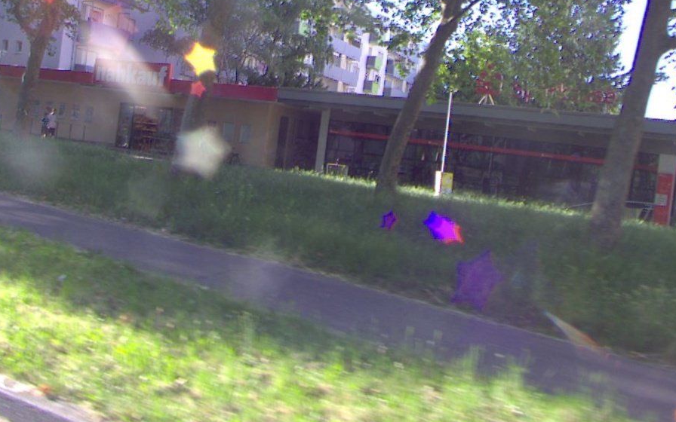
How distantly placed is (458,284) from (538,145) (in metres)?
23.5

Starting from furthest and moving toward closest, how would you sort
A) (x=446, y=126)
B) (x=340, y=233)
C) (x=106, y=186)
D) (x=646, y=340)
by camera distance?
1. (x=446, y=126)
2. (x=106, y=186)
3. (x=340, y=233)
4. (x=646, y=340)

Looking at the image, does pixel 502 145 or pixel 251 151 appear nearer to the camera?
pixel 502 145

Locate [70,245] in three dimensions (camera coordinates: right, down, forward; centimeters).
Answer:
(-286, 36, 783)

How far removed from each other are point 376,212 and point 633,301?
5.46 m

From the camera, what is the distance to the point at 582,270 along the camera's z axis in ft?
30.4

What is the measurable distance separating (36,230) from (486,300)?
529cm

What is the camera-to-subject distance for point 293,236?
950 cm

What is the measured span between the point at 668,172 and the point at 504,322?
24046mm

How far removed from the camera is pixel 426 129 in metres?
32.6

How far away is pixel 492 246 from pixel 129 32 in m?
44.8

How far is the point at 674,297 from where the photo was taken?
796cm

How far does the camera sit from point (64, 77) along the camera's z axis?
38.9m

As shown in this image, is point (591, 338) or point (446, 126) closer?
point (591, 338)

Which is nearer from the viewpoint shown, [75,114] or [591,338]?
[591,338]

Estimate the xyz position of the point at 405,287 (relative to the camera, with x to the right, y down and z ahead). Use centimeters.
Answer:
(72, 79, 824)

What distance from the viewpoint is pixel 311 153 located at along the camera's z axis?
1600 inches

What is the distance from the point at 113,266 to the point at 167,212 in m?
4.67

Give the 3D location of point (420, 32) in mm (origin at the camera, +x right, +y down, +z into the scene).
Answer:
(2860, -6056, 26057)

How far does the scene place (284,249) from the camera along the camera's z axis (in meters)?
9.35

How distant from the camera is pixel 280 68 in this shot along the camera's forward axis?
4821 centimetres

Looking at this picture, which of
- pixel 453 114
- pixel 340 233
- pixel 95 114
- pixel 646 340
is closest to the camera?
pixel 646 340

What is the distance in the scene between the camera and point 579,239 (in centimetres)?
1126
